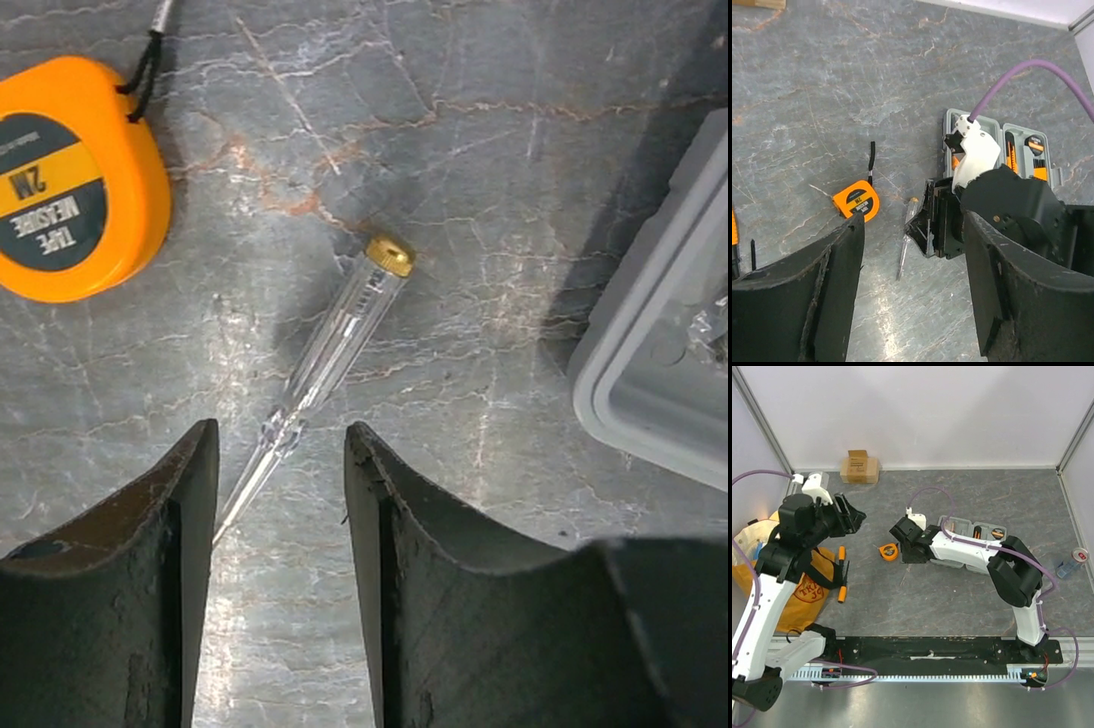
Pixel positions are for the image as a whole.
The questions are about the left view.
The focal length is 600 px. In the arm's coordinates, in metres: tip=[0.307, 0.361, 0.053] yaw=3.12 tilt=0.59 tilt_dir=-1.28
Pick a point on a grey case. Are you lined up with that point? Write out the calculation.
Grey case: at (678, 387)
Where the gripper would land: (304, 383)
Offset right in the picture ~ 0.101 m
Offset up in the picture ~ 0.009 m
Picture right, in the arm's axes = (cos(yaw), sin(yaw)) = (cos(3.12), sin(3.12)) = (-1.000, 0.022)
Picture up, in the arm's axes = (-sin(yaw), cos(yaw)) = (-0.022, -1.000)
Move = offset right * picture right + offset up * picture up = 0.101 * (-1.000, 0.022) + 0.009 * (-0.022, -1.000) = (-0.101, -0.007) m
Target = tip + move = (0.307, 0.361) + (-0.101, -0.007) = (0.206, 0.354) m
Distance to move = sqrt((-0.101)**2 + (-0.007)**2) = 0.101 m
Lined up (within 0.02 m)? 0.101 >= 0.02, so no
